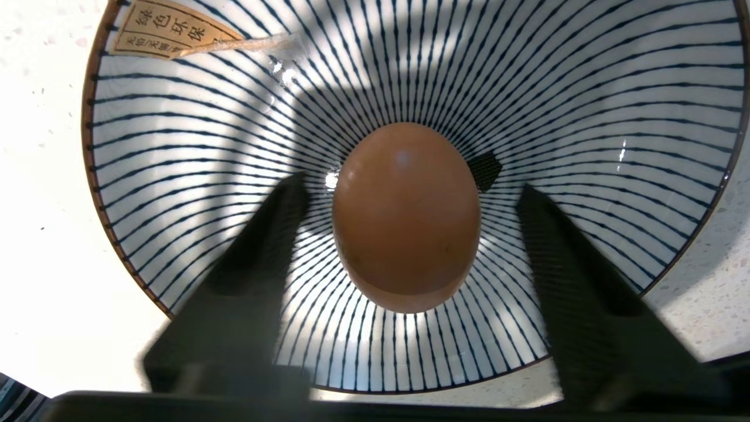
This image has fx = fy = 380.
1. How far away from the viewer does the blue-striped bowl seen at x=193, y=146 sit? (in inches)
4.4 inches
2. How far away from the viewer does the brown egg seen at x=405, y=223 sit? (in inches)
3.9 inches
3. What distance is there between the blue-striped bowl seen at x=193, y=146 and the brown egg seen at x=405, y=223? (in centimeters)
6.8 centimeters
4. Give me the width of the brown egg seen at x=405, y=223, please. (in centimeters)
4.1 centimeters
